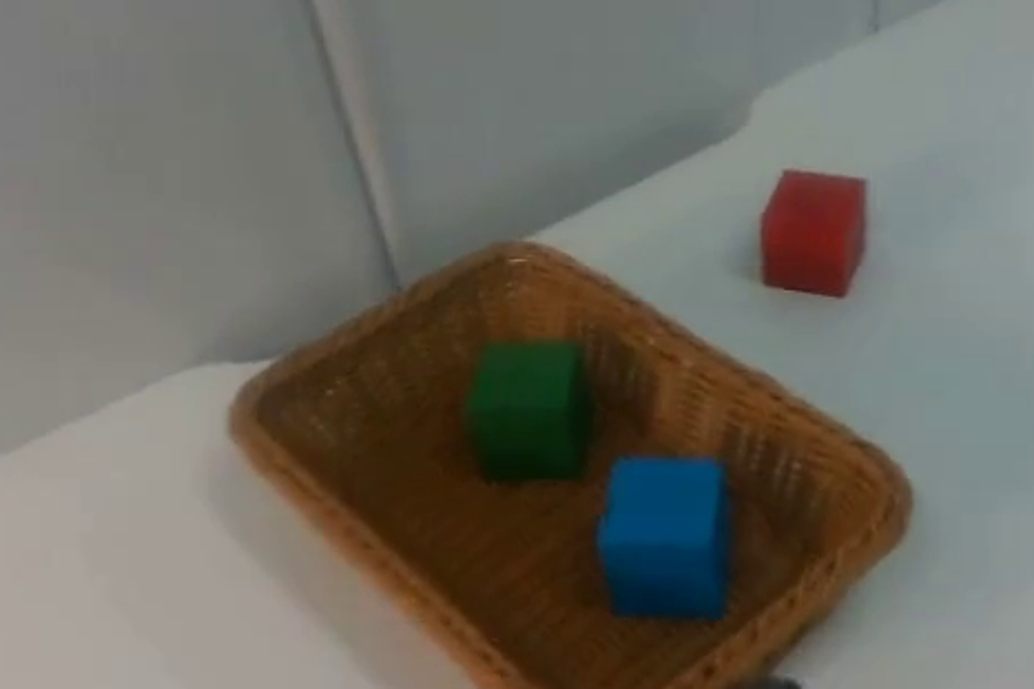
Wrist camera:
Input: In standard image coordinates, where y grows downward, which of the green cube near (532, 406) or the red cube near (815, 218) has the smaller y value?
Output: The red cube.
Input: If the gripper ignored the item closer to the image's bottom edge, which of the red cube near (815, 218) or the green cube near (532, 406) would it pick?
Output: The red cube.
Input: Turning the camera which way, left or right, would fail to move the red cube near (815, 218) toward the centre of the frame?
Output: Left.
